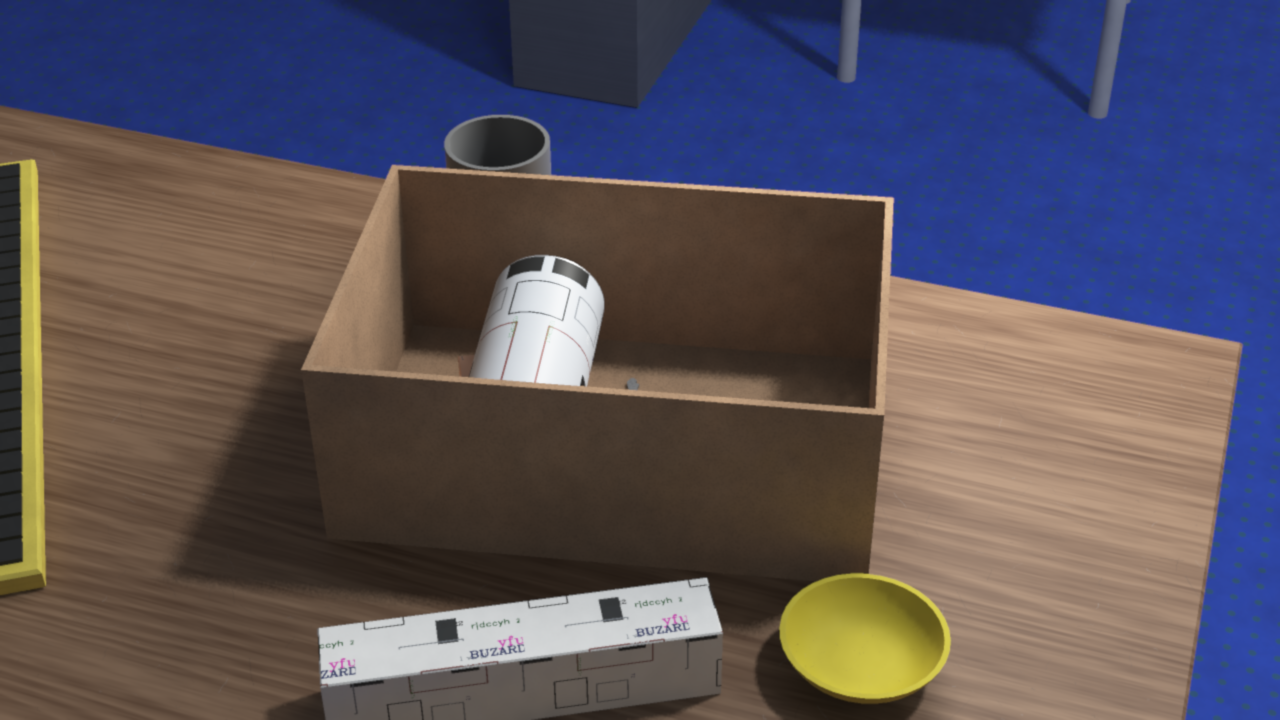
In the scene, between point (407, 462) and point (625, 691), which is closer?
point (625, 691)

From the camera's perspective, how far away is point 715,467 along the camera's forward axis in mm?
956

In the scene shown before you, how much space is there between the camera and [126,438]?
3.590 feet

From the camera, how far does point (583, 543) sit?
1002 mm

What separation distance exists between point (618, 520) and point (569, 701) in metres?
0.113

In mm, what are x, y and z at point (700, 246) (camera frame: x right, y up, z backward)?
(36, 68, -1109)

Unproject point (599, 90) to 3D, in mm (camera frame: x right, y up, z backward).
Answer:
(-61, 403, -2753)

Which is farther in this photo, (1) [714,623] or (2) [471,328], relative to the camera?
(2) [471,328]

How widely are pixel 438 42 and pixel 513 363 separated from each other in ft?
6.548

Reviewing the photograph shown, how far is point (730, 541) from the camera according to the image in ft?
3.237

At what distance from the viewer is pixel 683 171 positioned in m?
2.614

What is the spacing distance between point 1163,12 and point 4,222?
2207 mm

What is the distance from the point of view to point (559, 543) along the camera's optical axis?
3.295 feet

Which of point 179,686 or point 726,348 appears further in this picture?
point 726,348

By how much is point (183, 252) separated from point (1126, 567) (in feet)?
2.138

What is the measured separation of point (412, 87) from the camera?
9.210 feet

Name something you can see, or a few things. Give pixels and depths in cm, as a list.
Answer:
- bowl (864,637): 95.8 cm

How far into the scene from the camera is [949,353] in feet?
3.785
